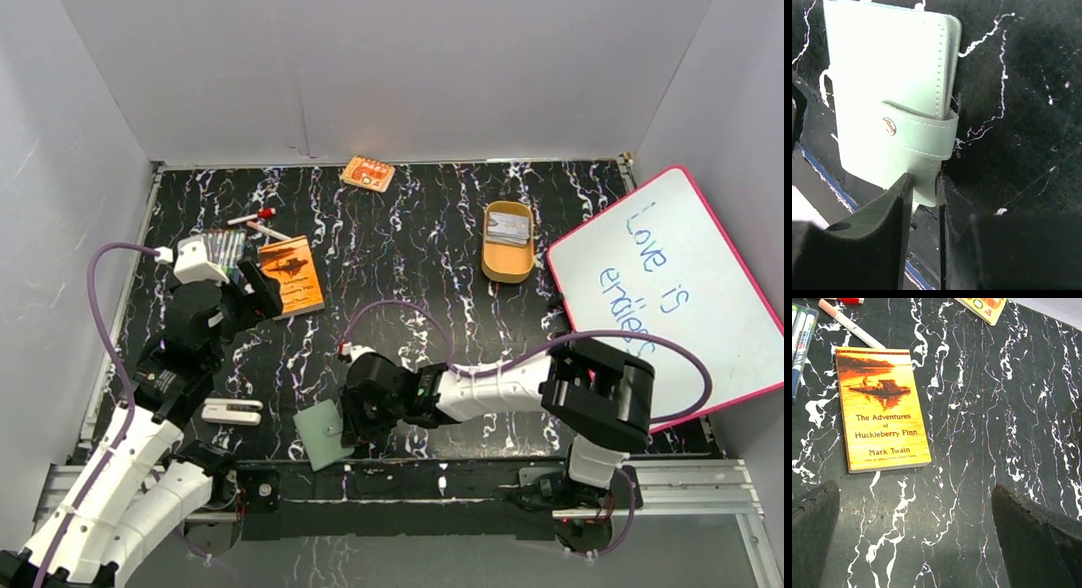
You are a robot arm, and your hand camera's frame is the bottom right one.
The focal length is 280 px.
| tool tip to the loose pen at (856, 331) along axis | 13 inches |
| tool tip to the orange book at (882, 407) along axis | 8 inches |
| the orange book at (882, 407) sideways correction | 2 inches to the left |
